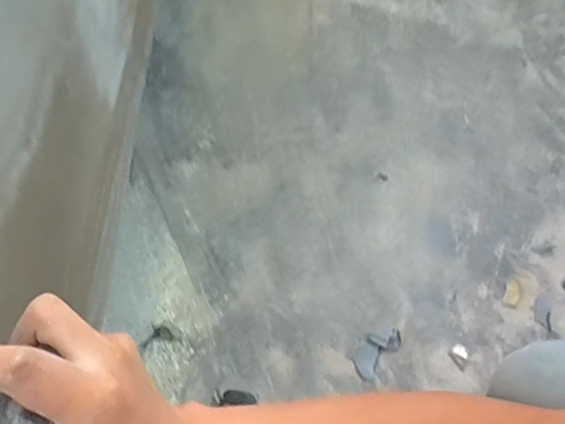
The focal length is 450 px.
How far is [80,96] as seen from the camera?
1.613ft

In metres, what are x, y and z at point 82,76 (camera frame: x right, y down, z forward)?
(-0.221, -0.150, 0.494)

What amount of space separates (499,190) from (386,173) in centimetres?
25.5

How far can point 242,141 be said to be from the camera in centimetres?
102.1

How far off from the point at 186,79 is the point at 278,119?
0.28m

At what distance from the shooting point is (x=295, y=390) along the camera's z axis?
74.1 centimetres

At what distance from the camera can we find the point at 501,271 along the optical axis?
0.88m

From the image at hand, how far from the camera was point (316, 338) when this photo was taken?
78.9 cm

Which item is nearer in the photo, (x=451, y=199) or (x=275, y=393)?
(x=275, y=393)

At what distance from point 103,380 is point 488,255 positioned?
839 mm

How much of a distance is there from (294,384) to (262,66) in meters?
0.77

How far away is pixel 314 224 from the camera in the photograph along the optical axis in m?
0.92

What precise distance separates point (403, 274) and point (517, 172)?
399 mm

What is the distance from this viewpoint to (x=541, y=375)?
0.42m

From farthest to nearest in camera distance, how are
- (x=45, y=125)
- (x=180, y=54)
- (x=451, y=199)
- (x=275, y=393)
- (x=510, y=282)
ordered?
1. (x=180, y=54)
2. (x=451, y=199)
3. (x=510, y=282)
4. (x=275, y=393)
5. (x=45, y=125)

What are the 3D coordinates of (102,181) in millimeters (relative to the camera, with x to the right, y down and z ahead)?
(-225, -38, 556)

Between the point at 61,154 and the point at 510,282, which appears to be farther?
the point at 510,282

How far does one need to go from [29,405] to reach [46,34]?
0.34 metres

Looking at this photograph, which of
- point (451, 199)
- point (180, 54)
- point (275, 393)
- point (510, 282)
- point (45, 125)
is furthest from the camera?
point (180, 54)

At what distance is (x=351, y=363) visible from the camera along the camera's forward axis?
0.77 metres

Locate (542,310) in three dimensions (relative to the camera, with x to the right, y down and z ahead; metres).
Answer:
(0.488, 0.185, 0.837)

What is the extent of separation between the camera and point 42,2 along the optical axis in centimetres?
39.8

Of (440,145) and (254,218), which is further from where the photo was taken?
(440,145)
